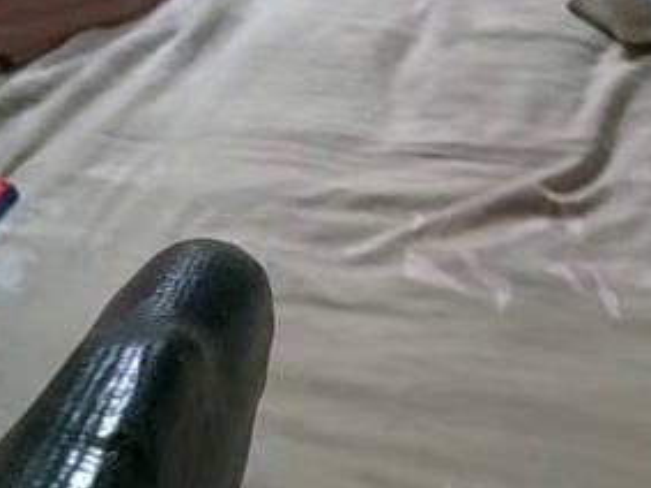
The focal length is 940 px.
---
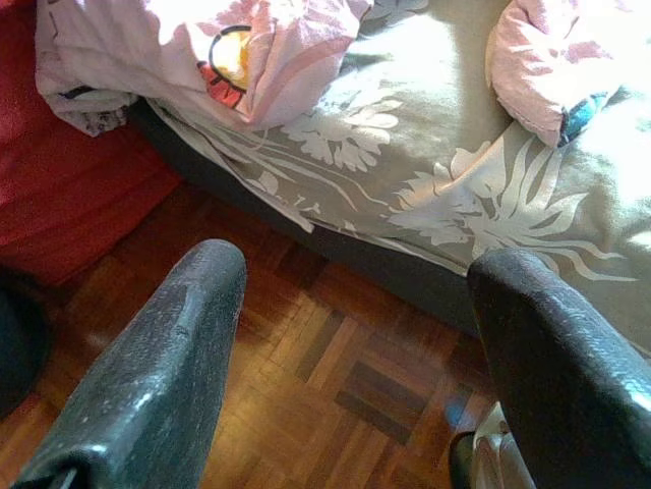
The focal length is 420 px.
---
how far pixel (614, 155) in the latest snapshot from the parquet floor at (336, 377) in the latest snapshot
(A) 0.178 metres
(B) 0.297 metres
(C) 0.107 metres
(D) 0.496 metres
(D)
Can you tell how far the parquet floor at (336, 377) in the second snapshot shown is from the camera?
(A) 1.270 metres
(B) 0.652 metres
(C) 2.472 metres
(B)
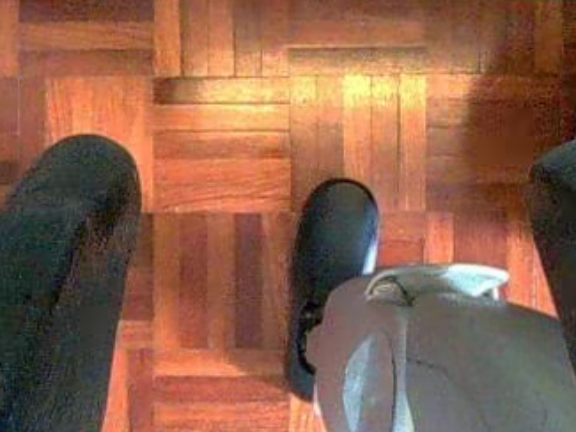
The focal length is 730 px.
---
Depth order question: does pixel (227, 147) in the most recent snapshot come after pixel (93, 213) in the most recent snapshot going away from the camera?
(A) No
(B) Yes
(B)
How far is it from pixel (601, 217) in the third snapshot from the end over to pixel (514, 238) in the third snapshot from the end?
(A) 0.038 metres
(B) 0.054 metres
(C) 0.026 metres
(B)
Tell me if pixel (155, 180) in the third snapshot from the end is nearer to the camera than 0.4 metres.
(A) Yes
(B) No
(B)
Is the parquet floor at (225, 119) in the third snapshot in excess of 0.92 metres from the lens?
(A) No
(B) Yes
(A)
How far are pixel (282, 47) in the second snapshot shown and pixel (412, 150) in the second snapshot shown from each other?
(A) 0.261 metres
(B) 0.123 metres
(B)
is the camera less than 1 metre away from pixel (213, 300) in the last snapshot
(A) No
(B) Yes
(B)
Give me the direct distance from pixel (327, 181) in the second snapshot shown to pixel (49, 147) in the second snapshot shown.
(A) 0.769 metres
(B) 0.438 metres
(B)
